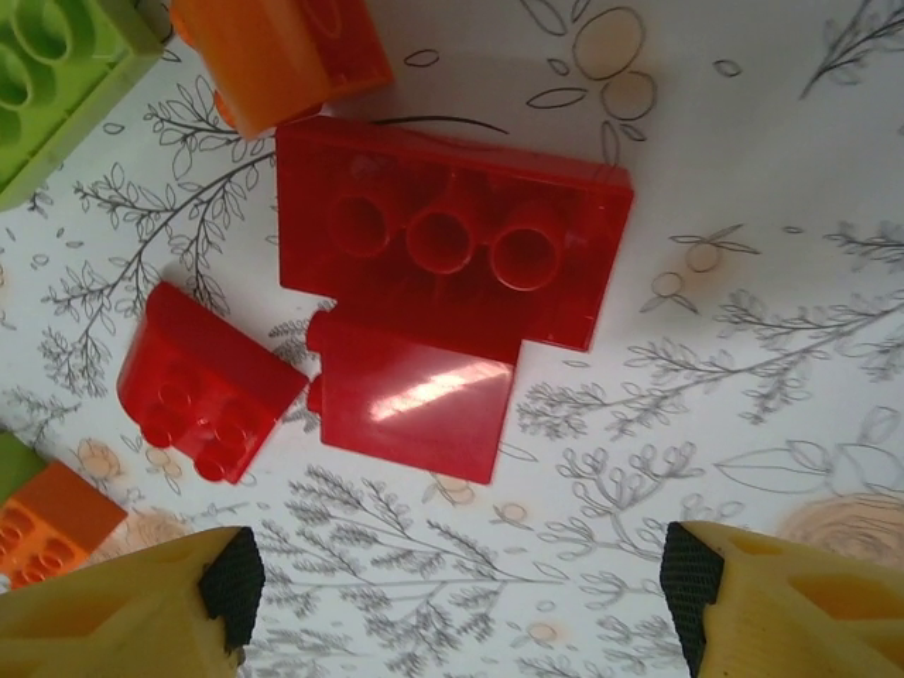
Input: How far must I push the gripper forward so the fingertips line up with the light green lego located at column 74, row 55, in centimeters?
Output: Approximately 6 centimeters.
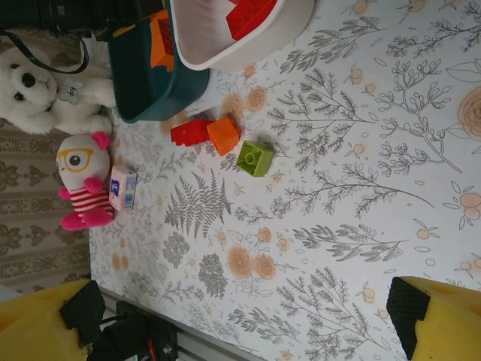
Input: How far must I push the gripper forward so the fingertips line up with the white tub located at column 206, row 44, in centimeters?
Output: Approximately 34 centimeters.
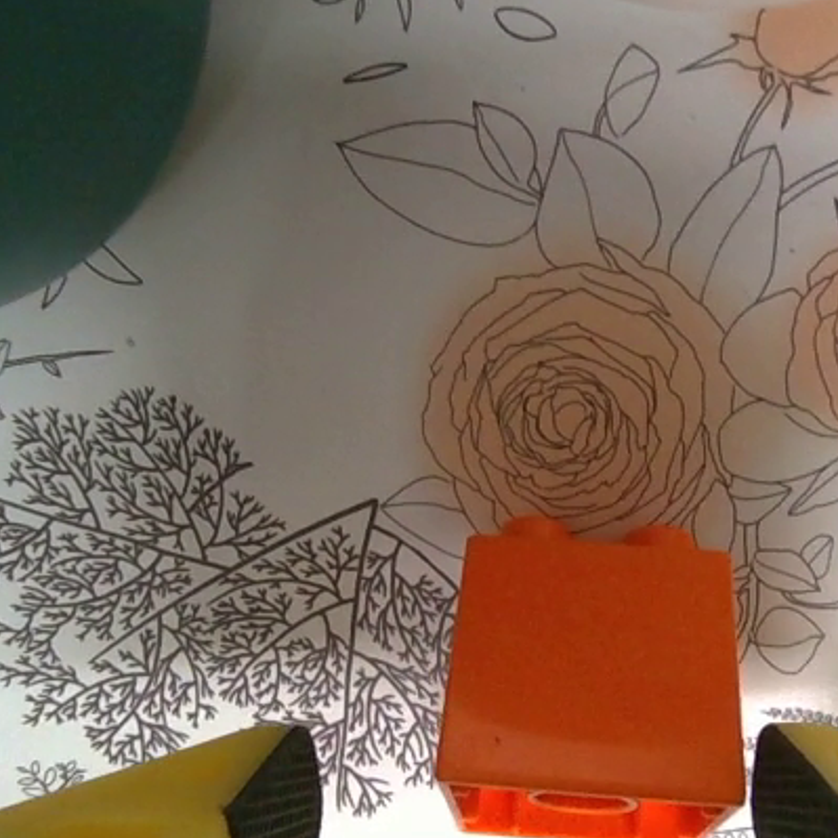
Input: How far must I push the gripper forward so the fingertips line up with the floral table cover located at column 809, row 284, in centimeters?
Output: Approximately 3 centimeters.
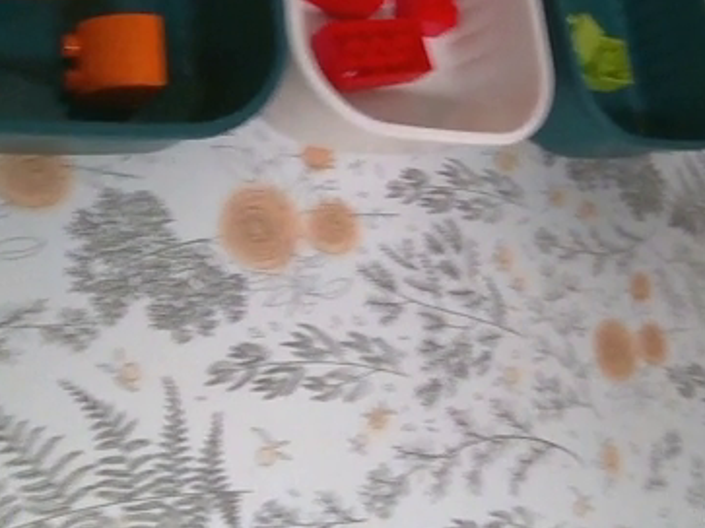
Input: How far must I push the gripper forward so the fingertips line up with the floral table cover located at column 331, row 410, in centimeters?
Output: Approximately 21 centimeters.
